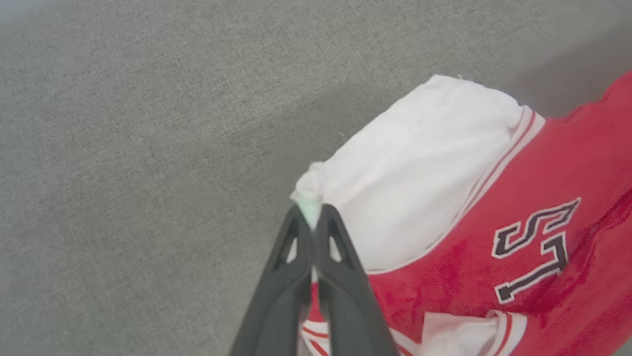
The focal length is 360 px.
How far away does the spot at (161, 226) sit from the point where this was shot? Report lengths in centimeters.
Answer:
25.1 cm
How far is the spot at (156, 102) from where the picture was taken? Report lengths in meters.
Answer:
0.267 m
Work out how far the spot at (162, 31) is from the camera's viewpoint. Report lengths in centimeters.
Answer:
28.0 cm
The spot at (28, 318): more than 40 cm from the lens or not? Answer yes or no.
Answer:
no
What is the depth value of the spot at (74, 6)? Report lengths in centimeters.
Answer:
29.1 cm
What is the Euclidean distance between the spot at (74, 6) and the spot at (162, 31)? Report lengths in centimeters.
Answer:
8.7 cm
